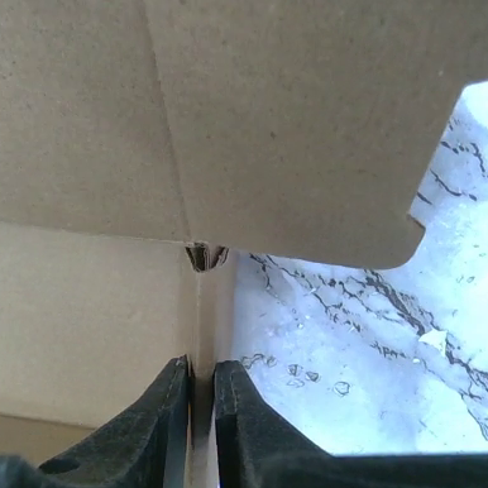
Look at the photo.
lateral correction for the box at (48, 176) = 3.3 centimetres left
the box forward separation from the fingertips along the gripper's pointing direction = 1.3 centimetres
